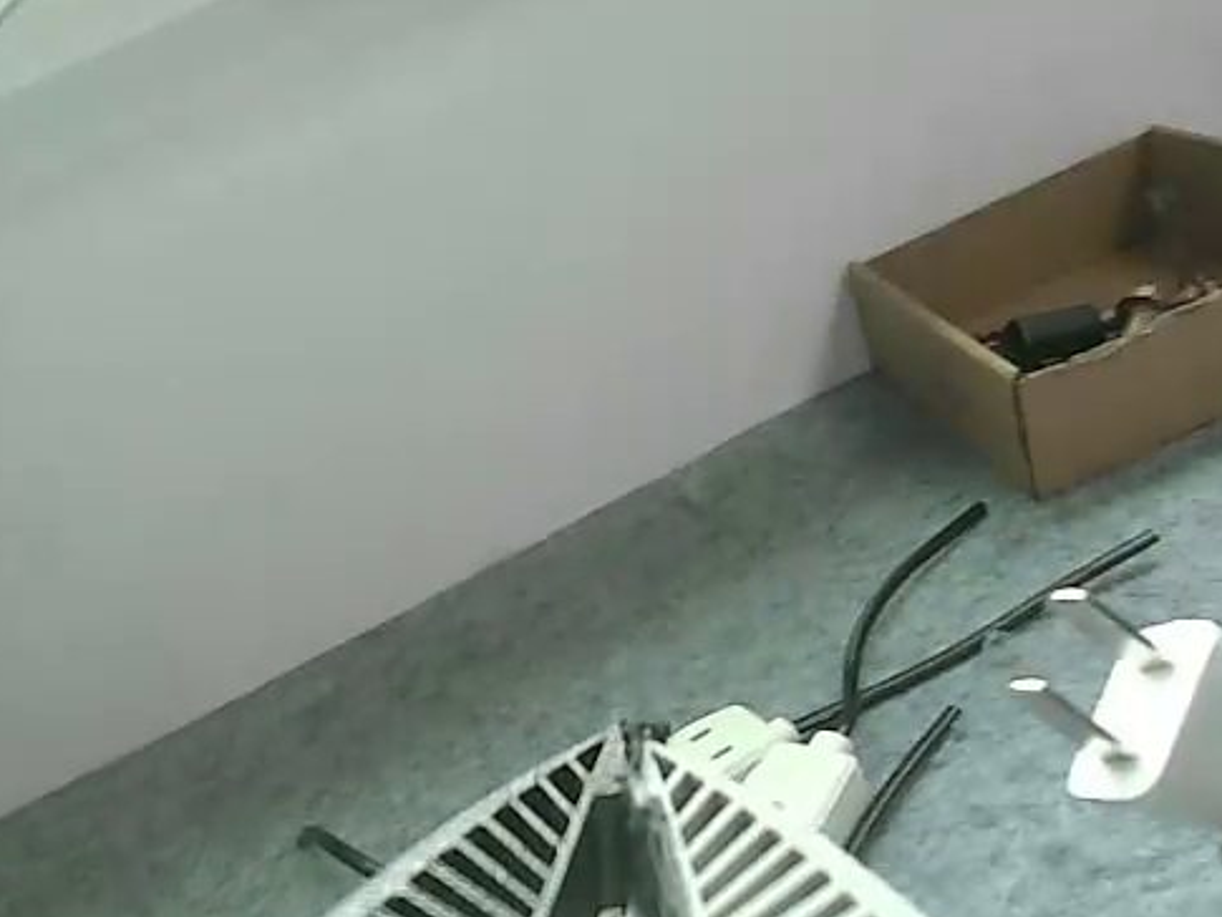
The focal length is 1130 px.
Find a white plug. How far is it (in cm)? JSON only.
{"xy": [1185, 741], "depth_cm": 12.9}
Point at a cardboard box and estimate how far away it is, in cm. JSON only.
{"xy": [1056, 421], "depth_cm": 38.0}
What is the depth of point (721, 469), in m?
0.501
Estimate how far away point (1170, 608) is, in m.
0.332
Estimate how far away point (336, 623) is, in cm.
49.6
